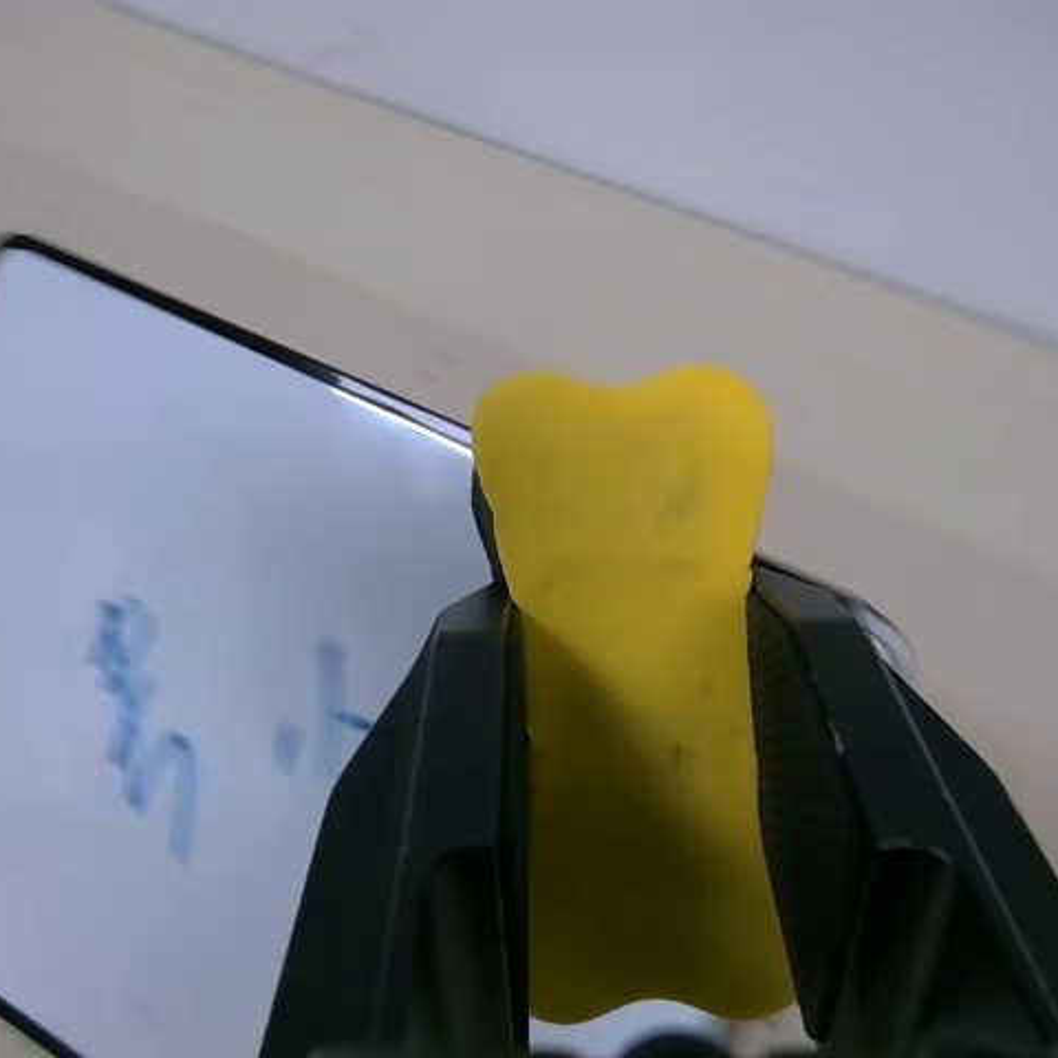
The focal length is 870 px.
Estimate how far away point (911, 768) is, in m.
0.065
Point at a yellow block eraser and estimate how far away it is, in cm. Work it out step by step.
Position in the image: (638, 682)
Edge pixels: (619, 387), (647, 997)
Apparent span = √((647 − 619)² + (997 − 387)²) = 611 px
Real span ≈ 6.5 cm
Distance = focal length × real span / apparent span = 870 × 6.5 / 611 = 9.3 cm
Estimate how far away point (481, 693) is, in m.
0.072
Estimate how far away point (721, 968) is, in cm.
8.9
